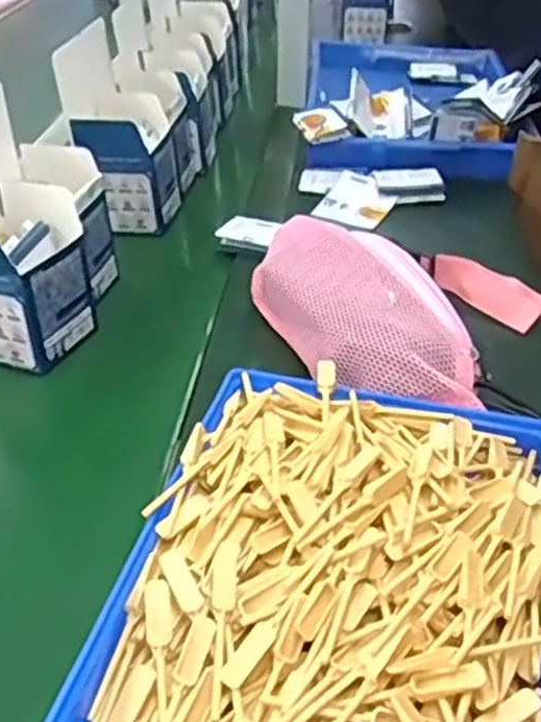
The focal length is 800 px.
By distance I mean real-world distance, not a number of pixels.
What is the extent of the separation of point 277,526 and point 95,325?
1.039 feet

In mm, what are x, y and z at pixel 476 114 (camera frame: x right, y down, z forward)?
(239, -285, 915)

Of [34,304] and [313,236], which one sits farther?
[313,236]

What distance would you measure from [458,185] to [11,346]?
1.736ft

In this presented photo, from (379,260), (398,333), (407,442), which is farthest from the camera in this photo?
(379,260)

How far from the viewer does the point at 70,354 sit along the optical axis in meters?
0.695

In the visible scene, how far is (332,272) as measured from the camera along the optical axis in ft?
2.145

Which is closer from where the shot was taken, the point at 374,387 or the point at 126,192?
the point at 374,387

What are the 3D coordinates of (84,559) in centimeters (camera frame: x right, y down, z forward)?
(-13.8, 14.9, 61.4)

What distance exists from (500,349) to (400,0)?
59.29 inches

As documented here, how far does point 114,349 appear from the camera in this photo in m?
0.715

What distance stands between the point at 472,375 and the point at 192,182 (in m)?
0.523

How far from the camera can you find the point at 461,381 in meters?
0.569

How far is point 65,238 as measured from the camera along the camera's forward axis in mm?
681

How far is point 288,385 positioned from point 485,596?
202 mm

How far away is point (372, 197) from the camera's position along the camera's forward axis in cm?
90.5

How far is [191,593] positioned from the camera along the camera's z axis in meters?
0.432

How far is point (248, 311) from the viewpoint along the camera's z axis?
0.716 m

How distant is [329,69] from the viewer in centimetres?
124.6

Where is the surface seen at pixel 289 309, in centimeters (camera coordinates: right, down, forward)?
(1.6, -4.3, 67.3)

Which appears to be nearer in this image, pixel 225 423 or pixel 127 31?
pixel 225 423

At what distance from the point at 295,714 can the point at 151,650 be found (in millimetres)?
82

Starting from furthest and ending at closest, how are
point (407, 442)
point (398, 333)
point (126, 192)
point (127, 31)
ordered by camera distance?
point (127, 31), point (126, 192), point (398, 333), point (407, 442)
